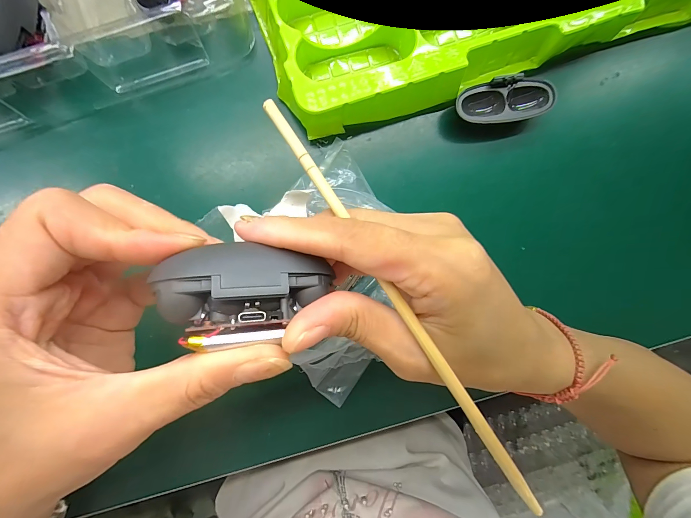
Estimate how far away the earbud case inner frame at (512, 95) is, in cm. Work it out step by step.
Endpoints: (455, 105), (555, 93)
True size ≈ 6.7 cm
Apparent size = √((555 - 455)² + (105 - 93)²) = 101 px
Focal length ≈ 300 px
Distance = focal length · true size / apparent size = 300 · 6.7 / 101 = 19.9 cm
